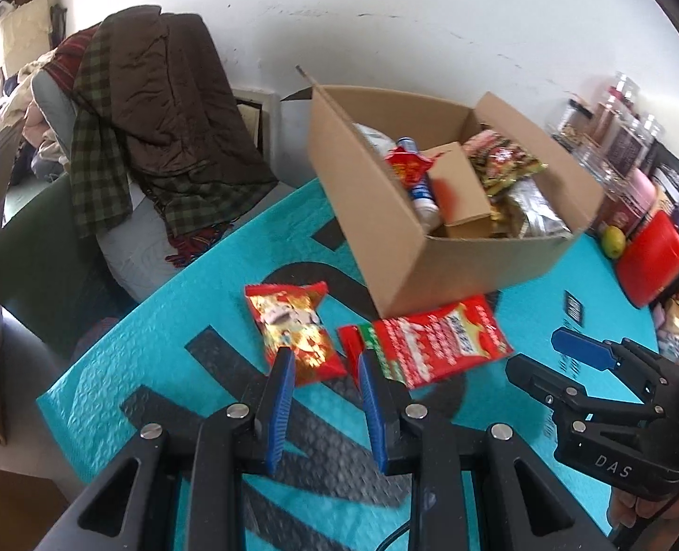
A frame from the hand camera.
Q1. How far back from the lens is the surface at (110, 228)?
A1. 451 mm

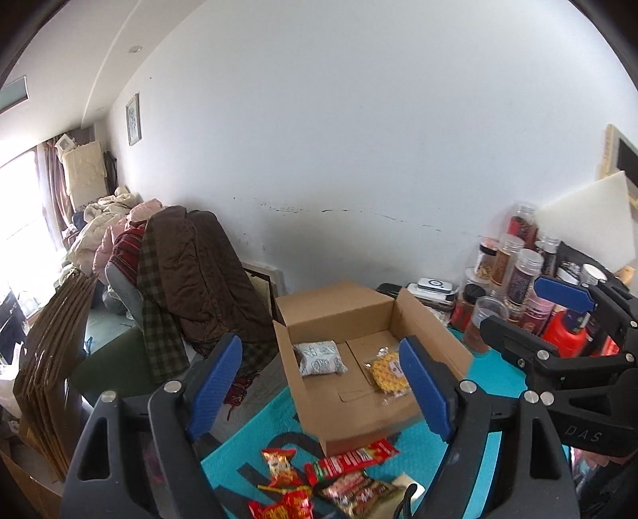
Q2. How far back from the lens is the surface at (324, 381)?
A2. 416 mm

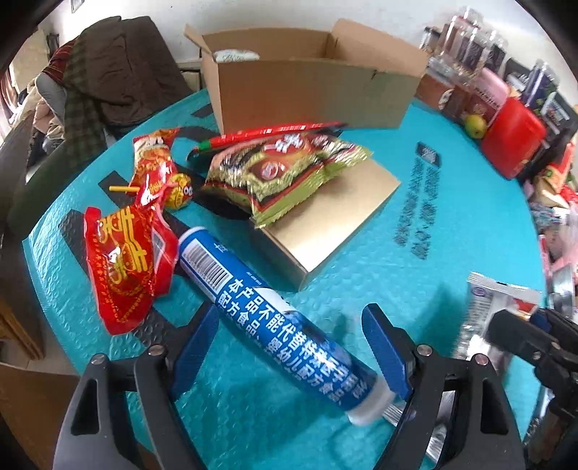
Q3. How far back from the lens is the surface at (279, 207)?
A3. 100 mm

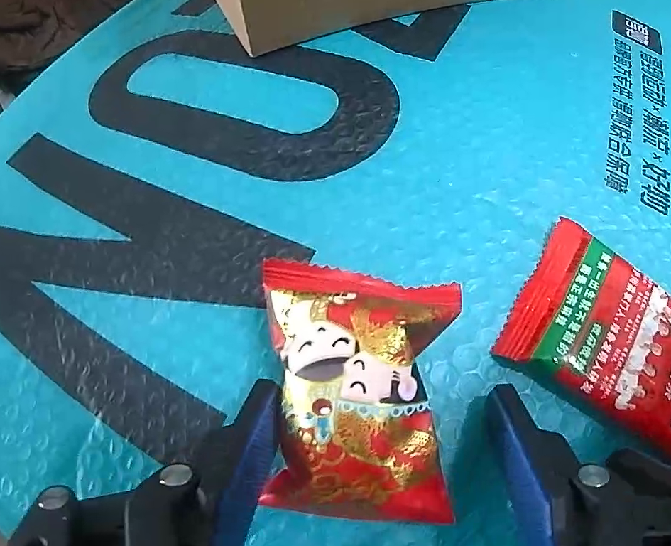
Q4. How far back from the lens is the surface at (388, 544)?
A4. 101 mm

